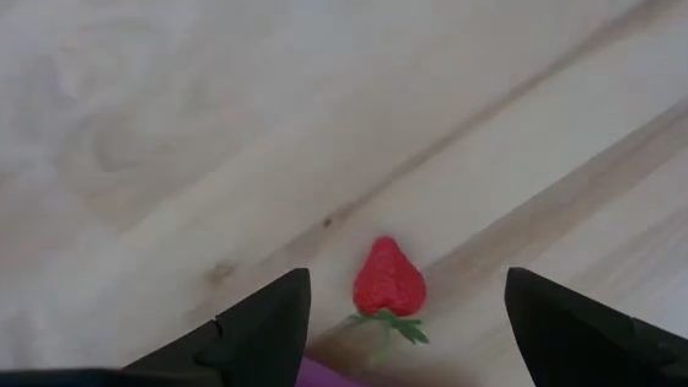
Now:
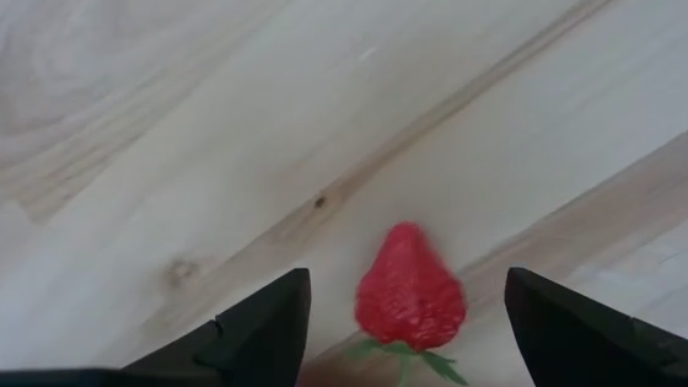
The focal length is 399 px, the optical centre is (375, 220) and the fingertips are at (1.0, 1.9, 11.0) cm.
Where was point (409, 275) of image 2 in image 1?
[388, 270]
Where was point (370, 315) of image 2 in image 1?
[363, 296]
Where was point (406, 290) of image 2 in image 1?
[387, 280]
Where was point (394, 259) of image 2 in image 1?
[379, 260]
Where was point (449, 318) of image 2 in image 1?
[416, 297]
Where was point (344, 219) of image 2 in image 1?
[343, 234]
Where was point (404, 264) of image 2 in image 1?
[385, 263]
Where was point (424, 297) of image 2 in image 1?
[399, 284]
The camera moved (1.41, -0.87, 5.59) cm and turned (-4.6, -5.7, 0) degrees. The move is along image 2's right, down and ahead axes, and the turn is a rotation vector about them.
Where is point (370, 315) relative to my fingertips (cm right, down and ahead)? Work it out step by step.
In image 1: (363, 296)
Lens distortion: small
With the camera's turn undone = (363, 296) rotated by (4.6, 5.7, 0) degrees = (403, 263)
Shift in y = 263 - 315 = -52 px
Pixels from centre = 263 - 220 = 43 px
Depth = (focal length * move down - pixels from centre * move ahead) / shift = (399 * (-0.87) - 43 * 5.59) / (-52) = (-347.13 - 240.37) / (-52) = -587.5 / (-52) = 11.3 cm
Right of the camera = (x - centre x) * depth / focal length = (370 - 375) * 11.3 / 399 = -0.1 cm
Down from the camera = (y - centre y) * depth / focal length = (315 - 220) * 11.3 / 399 = 2.7 cm
From the fingertips = (right, down, depth) - fingertips = (-0.1, 2.7, 11.3) - (1.0, 1.9, 11.0) = (-1.1, 0.8, 0.3) cm
Between the fingers? yes
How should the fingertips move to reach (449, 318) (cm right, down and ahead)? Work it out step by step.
In image 1: (416, 297)
Lens distortion: small
With the camera's turn undone = (416, 297) rotated by (4.6, 5.7, 0) degrees = (456, 265)
Shift in y = 265 - 318 = -53 px
Pixels from centre = 265 - 220 = 45 px
Depth = (focal length * move down - pixels from centre * move ahead) / shift = (399 * (-0.87) - 45 * 5.59) / (-53) = (-347.13 - 251.55) / (-53) = -598.68 / (-53) = 11.3 cm
Right of the camera = (x - centre x) * depth / focal length = (449 - 375) * 11.3 / 399 = 2.1 cm
Down from the camera = (y - centre y) * depth / focal length = (318 - 220) * 11.3 / 399 = 2.8 cm
From the fingertips = (right, down, depth) - fingertips = (2.1, 2.8, 11.3) - (1.0, 1.9, 11.0) = (1.1, 0.9, 0.3) cm
Between the fingers? yes
